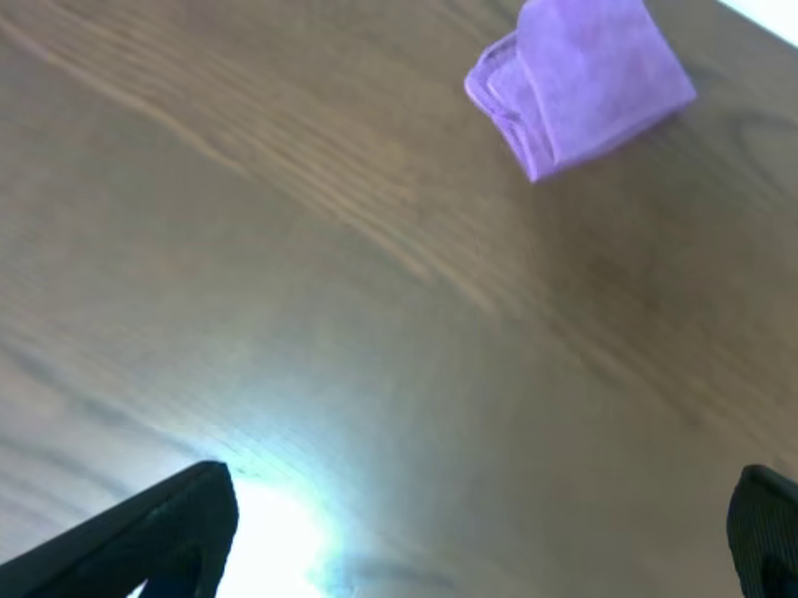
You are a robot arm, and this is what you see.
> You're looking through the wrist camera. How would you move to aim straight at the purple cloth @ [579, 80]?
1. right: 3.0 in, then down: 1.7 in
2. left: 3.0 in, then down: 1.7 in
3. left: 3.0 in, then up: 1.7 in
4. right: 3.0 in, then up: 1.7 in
4.
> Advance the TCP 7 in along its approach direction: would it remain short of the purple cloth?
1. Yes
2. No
1.
